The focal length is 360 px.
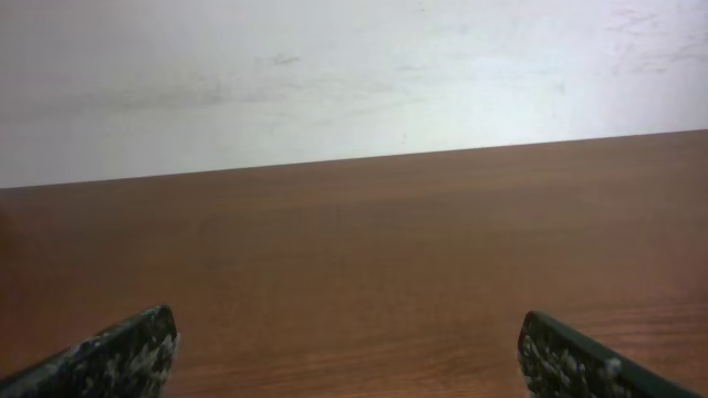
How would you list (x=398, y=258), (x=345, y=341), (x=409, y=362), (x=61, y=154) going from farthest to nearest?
(x=61, y=154) → (x=398, y=258) → (x=345, y=341) → (x=409, y=362)

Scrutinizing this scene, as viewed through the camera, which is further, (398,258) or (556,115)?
(556,115)

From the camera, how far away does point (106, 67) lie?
1.739ft

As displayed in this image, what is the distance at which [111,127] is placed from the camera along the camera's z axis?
573 millimetres

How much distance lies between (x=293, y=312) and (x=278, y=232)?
0.134 meters

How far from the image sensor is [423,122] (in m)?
0.609

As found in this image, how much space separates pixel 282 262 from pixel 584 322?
290 mm

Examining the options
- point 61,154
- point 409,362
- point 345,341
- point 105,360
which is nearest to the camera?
point 105,360

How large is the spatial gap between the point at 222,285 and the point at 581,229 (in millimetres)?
403

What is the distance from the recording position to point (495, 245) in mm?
396

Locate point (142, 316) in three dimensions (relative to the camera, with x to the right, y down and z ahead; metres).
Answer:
(-0.048, 0.027, 0.081)

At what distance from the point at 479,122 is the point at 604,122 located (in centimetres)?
23.1

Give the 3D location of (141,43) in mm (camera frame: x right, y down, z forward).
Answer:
(-311, -227, 517)

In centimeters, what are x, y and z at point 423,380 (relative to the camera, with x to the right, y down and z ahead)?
(5.0, 13.4, 26.3)

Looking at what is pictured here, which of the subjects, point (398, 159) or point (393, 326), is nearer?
point (393, 326)

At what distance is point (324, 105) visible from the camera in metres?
0.582

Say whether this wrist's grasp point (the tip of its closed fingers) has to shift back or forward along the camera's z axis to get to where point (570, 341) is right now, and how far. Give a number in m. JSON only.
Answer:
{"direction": "back", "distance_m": 0.019}

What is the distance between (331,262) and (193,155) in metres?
0.360

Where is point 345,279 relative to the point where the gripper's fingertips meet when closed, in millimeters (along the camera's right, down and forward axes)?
(-8, 47, 269)

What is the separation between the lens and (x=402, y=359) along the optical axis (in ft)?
0.918

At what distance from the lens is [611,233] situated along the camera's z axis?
405 mm

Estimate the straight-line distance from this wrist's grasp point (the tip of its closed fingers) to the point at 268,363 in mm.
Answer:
221

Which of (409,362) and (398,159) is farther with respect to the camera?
(398,159)

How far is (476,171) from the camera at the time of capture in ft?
1.821

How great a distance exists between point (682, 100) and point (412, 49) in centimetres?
49.6

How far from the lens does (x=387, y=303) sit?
1.090 ft

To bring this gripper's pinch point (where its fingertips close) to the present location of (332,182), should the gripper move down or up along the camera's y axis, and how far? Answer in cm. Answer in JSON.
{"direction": "up", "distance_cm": 5.9}
